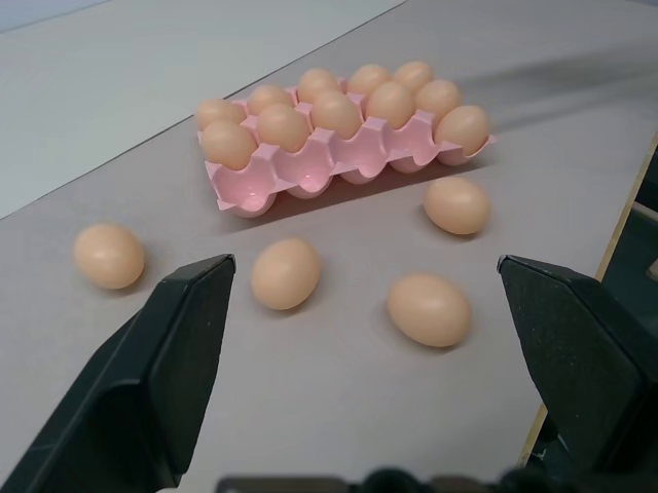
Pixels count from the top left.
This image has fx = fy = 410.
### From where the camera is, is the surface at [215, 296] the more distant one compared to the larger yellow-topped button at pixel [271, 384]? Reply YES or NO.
I don't see any larger yellow-topped button in this image.

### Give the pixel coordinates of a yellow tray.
There isn't a yellow tray in this view.

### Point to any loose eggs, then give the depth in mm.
[286, 273], 230 millimetres

